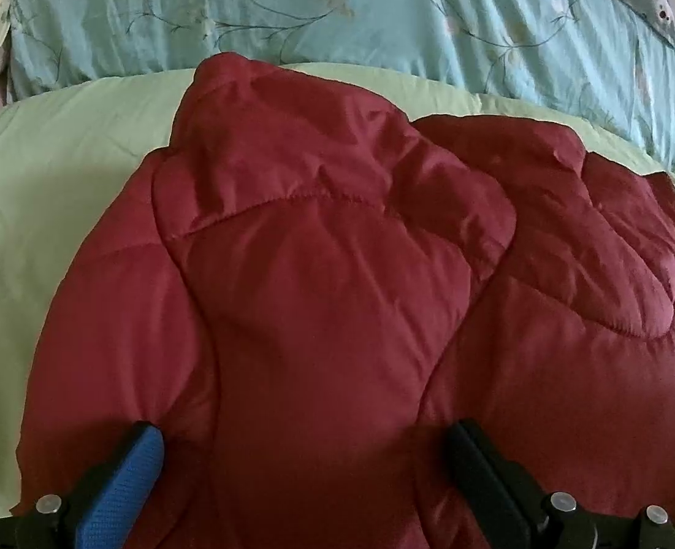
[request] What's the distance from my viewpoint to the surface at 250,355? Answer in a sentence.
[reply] The distance between the lens and the surface at 250,355 is 114 millimetres.
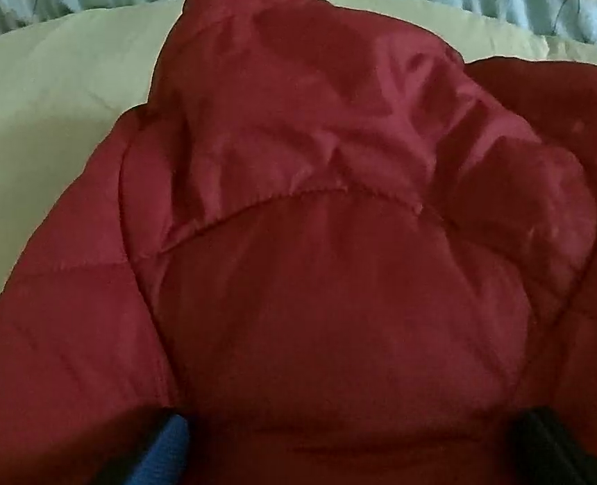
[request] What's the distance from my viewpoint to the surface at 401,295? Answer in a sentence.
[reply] The distance between the lens and the surface at 401,295 is 115 millimetres.
